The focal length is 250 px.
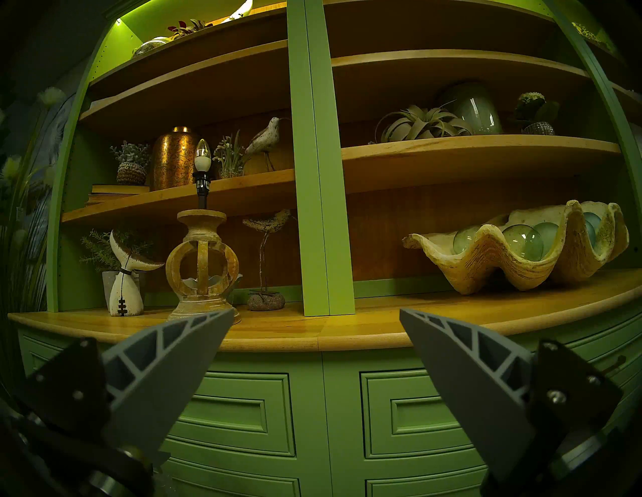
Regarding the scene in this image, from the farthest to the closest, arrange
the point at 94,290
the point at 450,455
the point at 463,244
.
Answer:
1. the point at 94,290
2. the point at 463,244
3. the point at 450,455

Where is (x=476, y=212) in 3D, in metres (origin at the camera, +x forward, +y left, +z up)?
(0.714, -0.494, 0.099)

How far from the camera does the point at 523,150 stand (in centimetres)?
49.6

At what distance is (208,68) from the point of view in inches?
23.85

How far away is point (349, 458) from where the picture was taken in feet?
1.026

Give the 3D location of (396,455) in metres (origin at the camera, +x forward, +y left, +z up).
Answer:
(0.303, -0.114, -0.304)

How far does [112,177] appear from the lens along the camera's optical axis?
2.829ft

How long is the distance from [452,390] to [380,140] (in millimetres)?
666

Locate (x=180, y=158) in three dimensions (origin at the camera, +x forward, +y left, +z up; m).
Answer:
(0.701, 0.414, 0.262)

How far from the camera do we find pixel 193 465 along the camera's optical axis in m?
0.343

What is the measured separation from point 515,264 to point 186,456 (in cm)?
67.7

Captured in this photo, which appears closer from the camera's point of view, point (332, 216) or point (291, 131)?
point (332, 216)

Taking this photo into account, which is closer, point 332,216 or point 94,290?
point 332,216

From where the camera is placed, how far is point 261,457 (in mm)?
330

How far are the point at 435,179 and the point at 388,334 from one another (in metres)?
0.534

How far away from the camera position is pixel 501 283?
1.802 ft

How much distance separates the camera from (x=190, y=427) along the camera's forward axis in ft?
1.153

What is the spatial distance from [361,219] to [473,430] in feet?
2.362

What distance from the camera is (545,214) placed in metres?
0.572

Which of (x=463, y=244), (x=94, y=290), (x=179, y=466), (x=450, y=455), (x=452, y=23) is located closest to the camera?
(x=450, y=455)

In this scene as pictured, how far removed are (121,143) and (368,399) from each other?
1226 mm

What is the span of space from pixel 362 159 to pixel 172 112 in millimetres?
703
